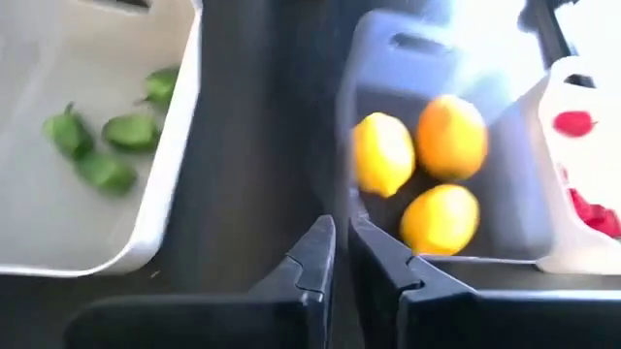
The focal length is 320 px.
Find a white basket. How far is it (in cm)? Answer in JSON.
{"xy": [585, 252], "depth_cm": 24.7}
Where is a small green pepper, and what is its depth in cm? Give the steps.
Position in the image: (65, 130)
Edge pixels: (56, 115), (85, 154)
Span in the image = sqrt((85 - 56)^2 + (154 - 115)^2) = 49 px
Real span: about 3.2 cm
Distance = focal length * real span / span in the image = 320 * 3.2 / 49 = 20.9 cm
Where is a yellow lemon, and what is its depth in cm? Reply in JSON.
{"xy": [451, 131], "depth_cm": 25.9}
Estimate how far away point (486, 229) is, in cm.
29.5
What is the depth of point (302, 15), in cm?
34.8
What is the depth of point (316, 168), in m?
0.28
